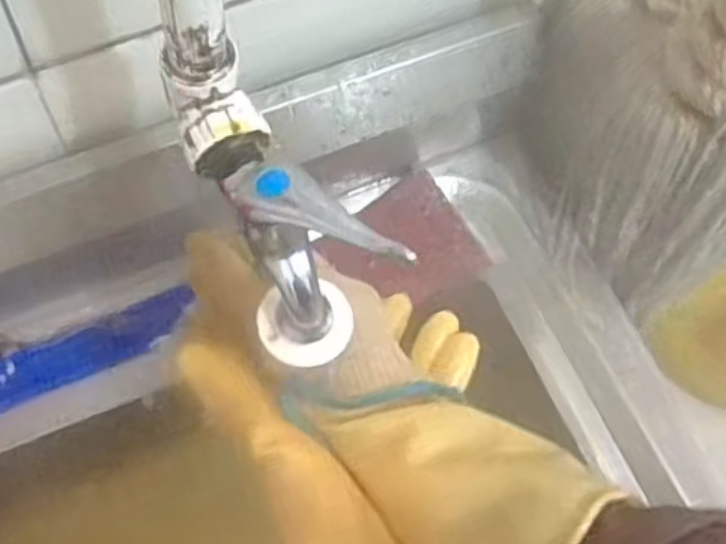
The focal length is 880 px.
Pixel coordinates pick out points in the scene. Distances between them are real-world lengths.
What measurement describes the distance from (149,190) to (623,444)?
1.104ft

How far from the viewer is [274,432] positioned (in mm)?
410

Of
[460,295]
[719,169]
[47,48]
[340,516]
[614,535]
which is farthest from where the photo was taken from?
[460,295]

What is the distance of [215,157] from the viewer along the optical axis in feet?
1.235

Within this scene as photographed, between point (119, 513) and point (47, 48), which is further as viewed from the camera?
point (119, 513)

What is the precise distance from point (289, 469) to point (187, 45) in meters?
0.193

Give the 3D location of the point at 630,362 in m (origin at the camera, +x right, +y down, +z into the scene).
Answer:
(0.173, 0.059, 0.593)

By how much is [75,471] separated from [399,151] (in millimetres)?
347

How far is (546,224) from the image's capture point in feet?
2.069

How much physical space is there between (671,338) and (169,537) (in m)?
0.850

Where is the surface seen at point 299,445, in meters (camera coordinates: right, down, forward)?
(-0.030, 0.080, 0.407)

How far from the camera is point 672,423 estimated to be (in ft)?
1.910

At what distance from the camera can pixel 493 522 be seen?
1.192 ft

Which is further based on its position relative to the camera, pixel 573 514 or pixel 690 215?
pixel 690 215

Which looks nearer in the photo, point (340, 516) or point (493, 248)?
point (340, 516)

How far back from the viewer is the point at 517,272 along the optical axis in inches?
23.93

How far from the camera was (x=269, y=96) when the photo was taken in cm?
52.1

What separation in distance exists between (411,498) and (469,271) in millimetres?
246

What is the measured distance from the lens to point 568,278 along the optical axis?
0.609 metres

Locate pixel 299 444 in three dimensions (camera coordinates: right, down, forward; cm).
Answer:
(-3.0, 7.9, 40.7)

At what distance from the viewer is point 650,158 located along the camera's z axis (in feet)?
1.758

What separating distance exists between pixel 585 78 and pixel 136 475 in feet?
1.462

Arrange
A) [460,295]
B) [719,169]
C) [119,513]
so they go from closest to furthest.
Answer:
[719,169]
[460,295]
[119,513]
